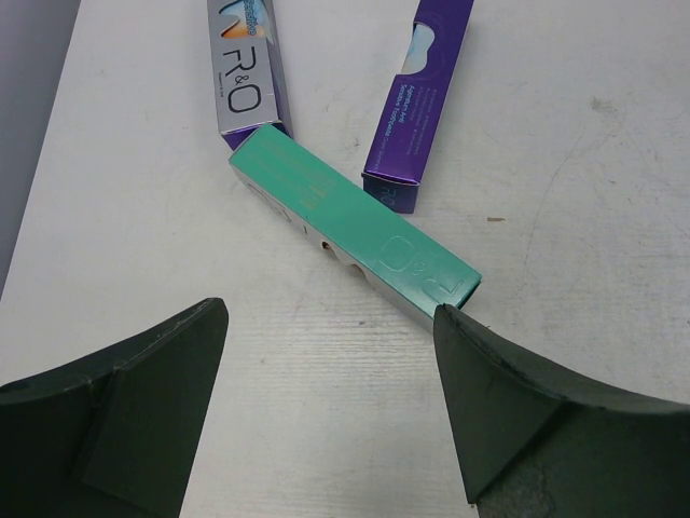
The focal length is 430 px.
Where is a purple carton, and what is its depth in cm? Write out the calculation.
Position in the image: (403, 139)
Edges: (389, 93), (442, 108)
Size in the image = √((442 - 389)² + (108 - 93)²) = 55 px
True size ≈ 3.9 cm
Distance = focal length × true size / size in the image = 430 × 3.9 / 55 = 30.5 cm
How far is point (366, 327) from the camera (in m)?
0.30
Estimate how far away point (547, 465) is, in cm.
6.8
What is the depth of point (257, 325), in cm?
30.7
